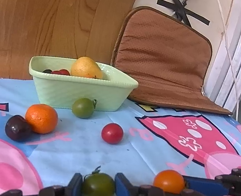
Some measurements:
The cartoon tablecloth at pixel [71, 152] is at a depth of 19.1 cm.
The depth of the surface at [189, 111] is 42.3 cm.
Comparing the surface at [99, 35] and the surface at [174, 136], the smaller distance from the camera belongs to the surface at [174, 136].
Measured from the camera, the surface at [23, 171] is 14.5 cm away.
